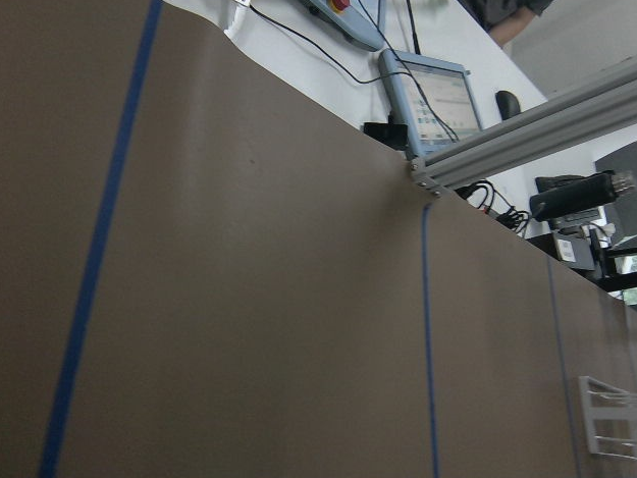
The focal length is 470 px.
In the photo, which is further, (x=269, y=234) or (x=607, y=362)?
(x=607, y=362)

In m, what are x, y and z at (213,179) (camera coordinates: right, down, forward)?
(-0.094, -0.053, 0.428)

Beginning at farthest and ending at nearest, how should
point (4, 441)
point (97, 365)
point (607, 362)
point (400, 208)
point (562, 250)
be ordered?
point (562, 250) → point (607, 362) → point (400, 208) → point (97, 365) → point (4, 441)

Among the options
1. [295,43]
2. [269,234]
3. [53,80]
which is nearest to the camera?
[53,80]

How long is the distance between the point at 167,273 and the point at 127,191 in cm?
7.1

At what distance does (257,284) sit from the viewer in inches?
16.96

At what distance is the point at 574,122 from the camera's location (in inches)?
20.02

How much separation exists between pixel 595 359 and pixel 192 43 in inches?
37.24

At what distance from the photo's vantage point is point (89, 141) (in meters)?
0.359

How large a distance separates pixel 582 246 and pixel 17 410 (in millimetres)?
1234

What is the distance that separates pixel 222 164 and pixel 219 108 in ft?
0.188

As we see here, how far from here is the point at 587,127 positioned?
513 millimetres

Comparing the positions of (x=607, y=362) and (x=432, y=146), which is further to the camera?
(x=607, y=362)

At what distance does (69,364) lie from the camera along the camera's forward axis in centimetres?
31.2

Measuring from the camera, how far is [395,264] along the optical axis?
0.580 meters

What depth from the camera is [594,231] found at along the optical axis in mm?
1352

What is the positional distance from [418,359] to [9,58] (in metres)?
0.489

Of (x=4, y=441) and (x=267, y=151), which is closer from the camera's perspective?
(x=4, y=441)

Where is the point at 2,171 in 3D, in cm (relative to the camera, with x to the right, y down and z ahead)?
(-20.9, -4.5, 31.4)

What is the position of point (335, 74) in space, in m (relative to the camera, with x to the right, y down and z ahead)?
(0.028, -0.265, 0.770)

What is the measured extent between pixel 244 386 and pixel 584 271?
1.097 meters

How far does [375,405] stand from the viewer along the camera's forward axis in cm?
49.5

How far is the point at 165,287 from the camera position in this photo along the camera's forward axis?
0.371 meters
